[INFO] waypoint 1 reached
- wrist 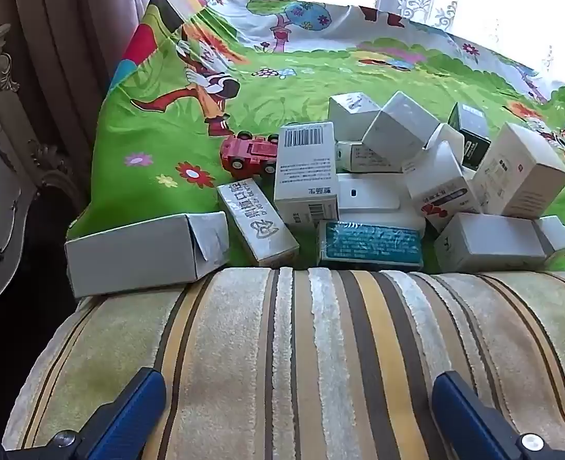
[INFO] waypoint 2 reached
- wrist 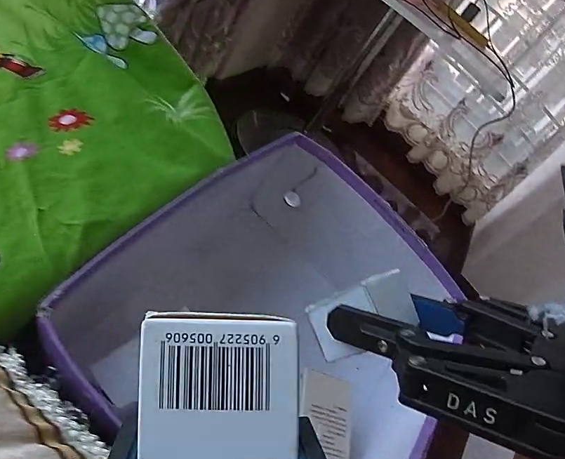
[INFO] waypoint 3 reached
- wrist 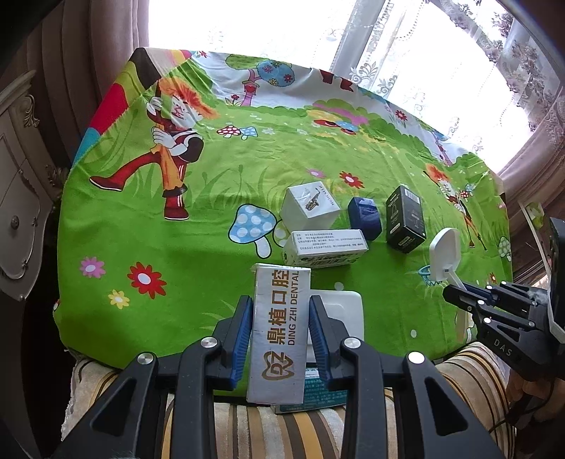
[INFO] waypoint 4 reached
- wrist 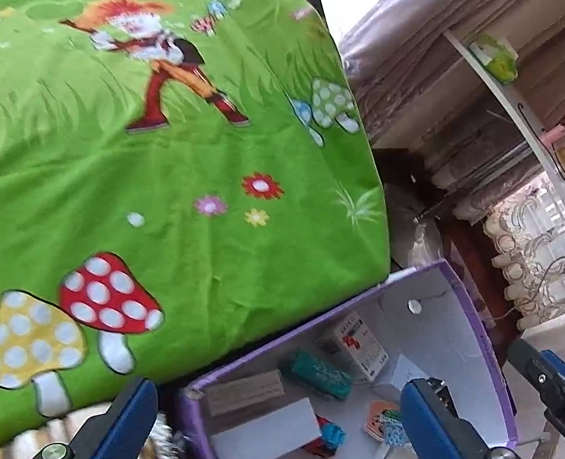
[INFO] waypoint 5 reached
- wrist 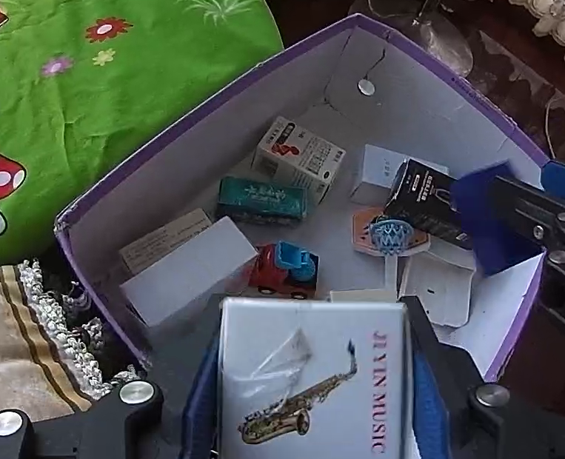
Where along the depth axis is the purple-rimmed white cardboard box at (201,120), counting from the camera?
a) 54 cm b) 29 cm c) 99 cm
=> b
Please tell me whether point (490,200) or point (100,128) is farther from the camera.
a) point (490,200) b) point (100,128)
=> b
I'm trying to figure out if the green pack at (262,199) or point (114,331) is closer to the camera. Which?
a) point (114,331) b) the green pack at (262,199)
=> a
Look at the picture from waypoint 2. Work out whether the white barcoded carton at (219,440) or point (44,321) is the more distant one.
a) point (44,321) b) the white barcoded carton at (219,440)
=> a
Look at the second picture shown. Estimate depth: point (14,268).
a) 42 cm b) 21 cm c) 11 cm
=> b
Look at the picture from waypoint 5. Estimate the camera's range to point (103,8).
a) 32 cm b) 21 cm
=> a
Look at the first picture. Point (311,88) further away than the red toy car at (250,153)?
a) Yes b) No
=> a
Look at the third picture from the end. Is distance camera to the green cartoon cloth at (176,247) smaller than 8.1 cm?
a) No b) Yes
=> a
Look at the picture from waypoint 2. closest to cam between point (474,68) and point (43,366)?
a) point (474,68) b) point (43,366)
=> b
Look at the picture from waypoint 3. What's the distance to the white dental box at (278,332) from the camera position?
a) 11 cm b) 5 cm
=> a
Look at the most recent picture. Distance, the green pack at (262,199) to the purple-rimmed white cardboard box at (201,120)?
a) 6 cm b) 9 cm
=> b
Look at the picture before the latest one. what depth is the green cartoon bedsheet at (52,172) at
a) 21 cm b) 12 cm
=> a
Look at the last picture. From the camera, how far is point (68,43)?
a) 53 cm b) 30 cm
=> b
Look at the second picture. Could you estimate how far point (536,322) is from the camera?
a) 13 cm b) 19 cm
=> b
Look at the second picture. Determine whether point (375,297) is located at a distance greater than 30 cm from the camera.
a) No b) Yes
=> a
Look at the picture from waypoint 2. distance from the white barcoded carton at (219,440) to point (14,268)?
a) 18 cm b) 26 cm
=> a
